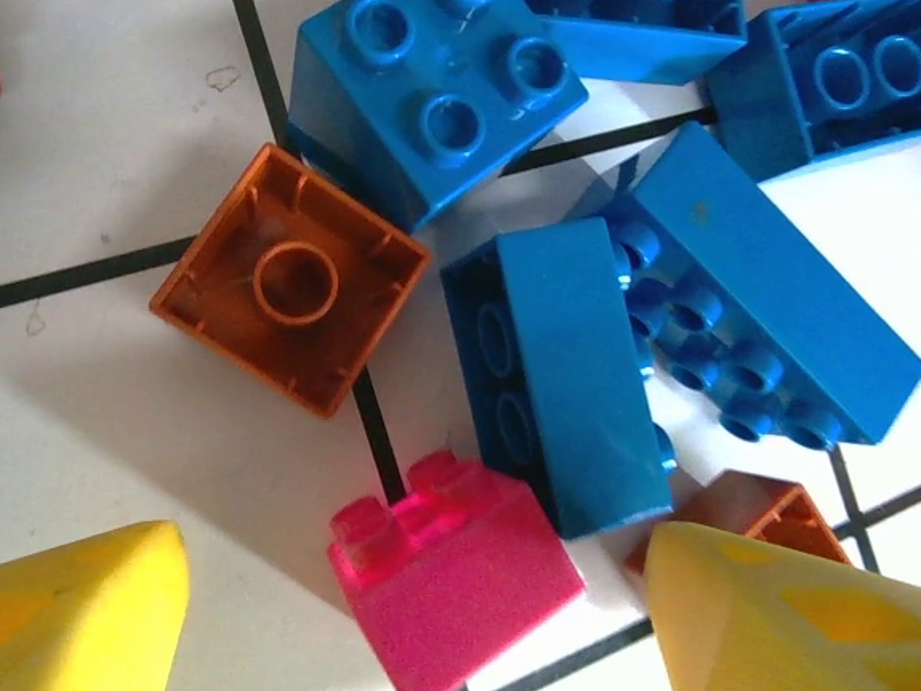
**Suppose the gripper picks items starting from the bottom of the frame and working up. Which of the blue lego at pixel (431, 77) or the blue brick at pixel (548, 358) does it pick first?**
The blue brick.

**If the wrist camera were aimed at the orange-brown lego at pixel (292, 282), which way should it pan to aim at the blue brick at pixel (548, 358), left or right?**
Right.

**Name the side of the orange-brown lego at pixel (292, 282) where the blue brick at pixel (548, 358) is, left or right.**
Right.

